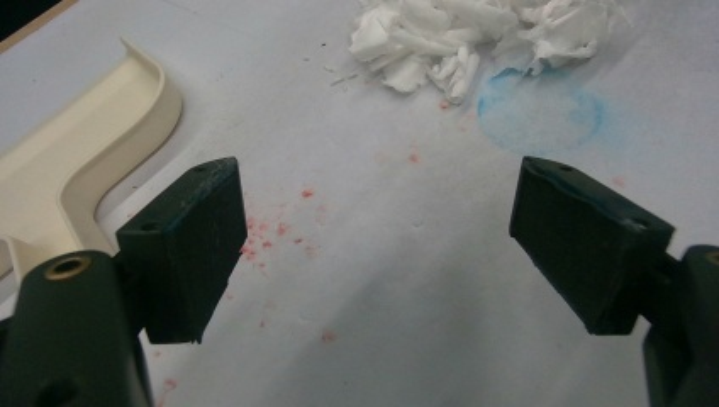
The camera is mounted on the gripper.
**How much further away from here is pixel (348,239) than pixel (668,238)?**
2.7 inches.

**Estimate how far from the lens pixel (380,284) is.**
4.9 inches.

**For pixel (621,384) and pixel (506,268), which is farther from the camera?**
Pixel (506,268).

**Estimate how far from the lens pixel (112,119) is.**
8.4 inches.

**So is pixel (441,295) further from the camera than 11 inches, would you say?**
No.

